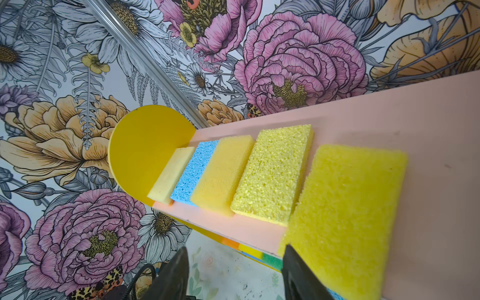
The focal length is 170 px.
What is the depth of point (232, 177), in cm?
22.0
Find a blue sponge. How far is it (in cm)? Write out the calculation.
Pixel: (200, 158)
Edge pixels: (183, 202), (203, 142)
Span in the image = sqrt((203 - 183)^2 + (202 - 142)^2) = 63 px
True span: about 11.9 cm
Depth = focal length * true span / span in the image = 170 * 11.9 / 63 = 32.1 cm
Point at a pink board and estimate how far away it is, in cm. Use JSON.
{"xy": [422, 119], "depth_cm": 15.8}
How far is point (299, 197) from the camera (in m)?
0.176
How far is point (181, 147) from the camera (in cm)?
39.6
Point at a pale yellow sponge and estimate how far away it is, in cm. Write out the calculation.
Pixel: (265, 197)
Edge pixels: (257, 218), (293, 126)
Span in the image = sqrt((293 - 257)^2 + (218 - 126)^2) = 99 px
True span: about 12.0 cm
Depth = focal length * true span / span in the image = 170 * 12.0 / 99 = 20.6 cm
